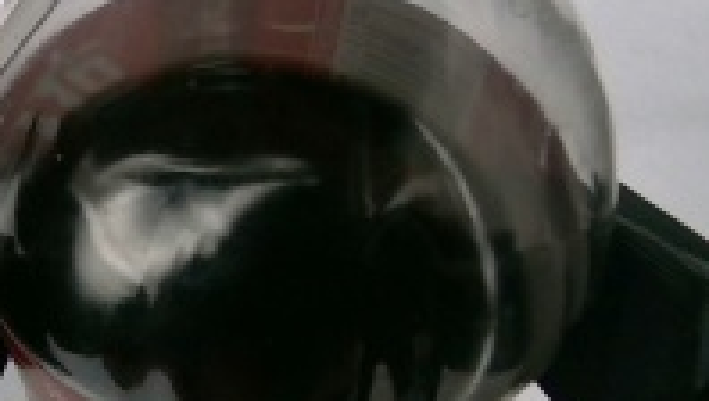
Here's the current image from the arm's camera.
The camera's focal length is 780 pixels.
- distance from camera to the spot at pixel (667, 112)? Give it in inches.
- about 12 inches
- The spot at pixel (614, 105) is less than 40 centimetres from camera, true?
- yes
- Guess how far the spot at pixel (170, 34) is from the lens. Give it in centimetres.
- about 6 centimetres
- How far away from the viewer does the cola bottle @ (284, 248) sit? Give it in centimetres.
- about 7 centimetres
